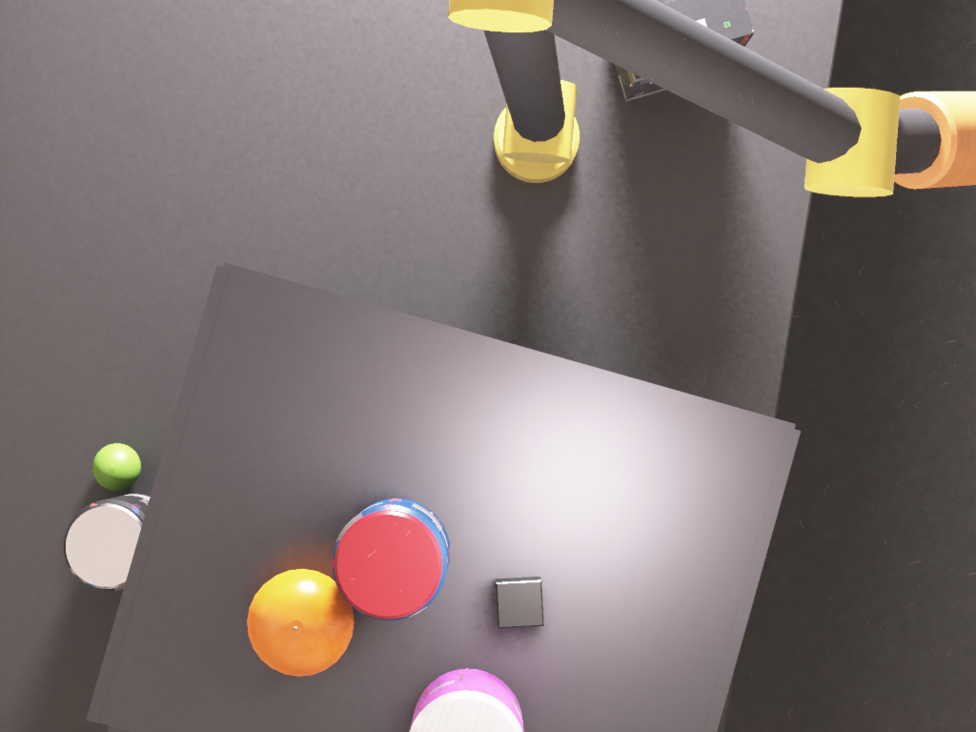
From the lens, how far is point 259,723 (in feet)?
4.189

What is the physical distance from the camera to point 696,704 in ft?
4.189

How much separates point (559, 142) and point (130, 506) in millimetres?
475

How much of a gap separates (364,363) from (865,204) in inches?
48.83

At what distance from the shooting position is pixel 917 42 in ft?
7.799

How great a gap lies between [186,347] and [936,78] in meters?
1.116

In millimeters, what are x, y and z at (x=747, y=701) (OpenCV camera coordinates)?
(324, 418, 2355)

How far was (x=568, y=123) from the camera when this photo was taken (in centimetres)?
159.6

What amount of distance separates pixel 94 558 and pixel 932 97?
77.6 centimetres

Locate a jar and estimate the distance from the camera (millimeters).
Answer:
[105, 540], 1578 millimeters

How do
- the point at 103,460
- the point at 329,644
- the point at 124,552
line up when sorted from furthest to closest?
the point at 103,460 → the point at 124,552 → the point at 329,644

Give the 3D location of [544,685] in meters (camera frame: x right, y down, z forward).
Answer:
(0.038, 0.217, 1.277)

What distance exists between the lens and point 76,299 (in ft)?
5.677

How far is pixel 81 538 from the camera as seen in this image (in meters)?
1.578

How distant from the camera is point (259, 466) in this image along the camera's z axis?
1.281 meters

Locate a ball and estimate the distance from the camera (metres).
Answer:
(116,467), 1.684 metres

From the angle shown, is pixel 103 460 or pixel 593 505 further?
pixel 103 460

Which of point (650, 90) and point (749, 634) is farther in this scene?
point (749, 634)

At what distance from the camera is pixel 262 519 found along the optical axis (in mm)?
1280
